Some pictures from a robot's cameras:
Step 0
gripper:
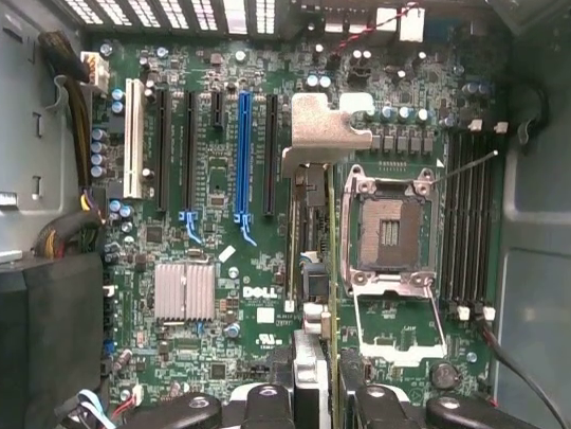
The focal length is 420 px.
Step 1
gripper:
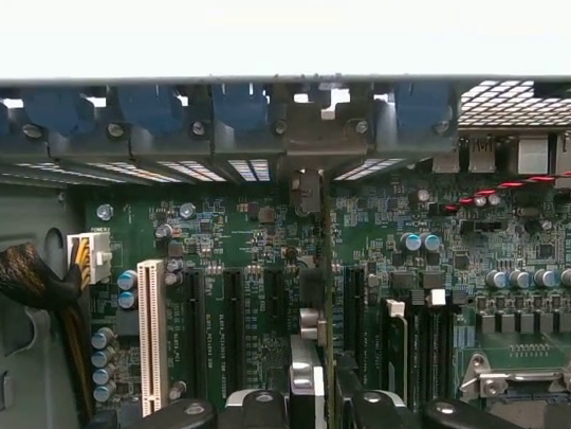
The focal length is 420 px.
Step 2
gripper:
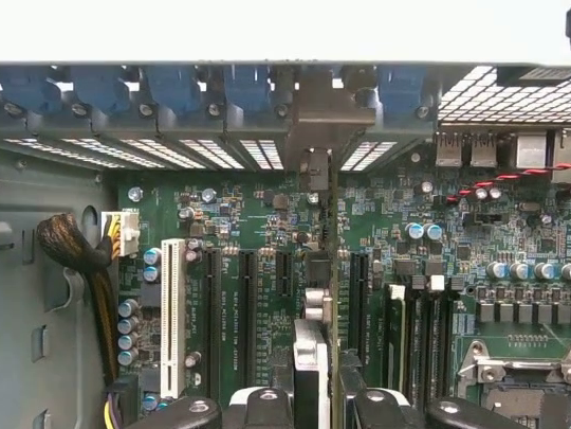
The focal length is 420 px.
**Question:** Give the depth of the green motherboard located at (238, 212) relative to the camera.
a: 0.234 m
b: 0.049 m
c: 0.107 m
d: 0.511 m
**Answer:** a

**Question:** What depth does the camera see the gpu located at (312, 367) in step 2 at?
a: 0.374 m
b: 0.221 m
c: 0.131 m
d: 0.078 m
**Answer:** c

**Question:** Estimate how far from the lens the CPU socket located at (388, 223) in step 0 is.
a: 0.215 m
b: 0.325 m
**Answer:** b

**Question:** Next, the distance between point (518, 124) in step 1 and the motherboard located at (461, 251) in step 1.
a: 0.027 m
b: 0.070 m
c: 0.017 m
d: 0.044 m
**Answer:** b

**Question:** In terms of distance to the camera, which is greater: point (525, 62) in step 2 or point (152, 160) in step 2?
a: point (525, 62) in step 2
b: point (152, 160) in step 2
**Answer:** b

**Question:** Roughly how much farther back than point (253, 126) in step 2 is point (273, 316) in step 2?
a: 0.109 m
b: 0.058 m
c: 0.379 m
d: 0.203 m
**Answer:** a

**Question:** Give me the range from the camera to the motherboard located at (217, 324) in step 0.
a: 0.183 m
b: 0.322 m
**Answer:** b

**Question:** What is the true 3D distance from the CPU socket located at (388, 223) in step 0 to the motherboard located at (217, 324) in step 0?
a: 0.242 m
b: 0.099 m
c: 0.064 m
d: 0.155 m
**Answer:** d

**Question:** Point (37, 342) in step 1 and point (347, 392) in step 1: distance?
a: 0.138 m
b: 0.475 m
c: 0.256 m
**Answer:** a

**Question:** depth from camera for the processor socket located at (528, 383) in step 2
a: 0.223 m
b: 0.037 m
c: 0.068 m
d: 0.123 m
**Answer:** a

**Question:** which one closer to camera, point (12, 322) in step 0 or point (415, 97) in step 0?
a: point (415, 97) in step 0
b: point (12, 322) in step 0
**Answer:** b

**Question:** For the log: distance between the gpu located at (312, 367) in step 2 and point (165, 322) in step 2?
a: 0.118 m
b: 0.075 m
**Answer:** a

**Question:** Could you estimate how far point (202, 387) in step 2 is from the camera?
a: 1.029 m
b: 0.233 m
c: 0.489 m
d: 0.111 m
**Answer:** b

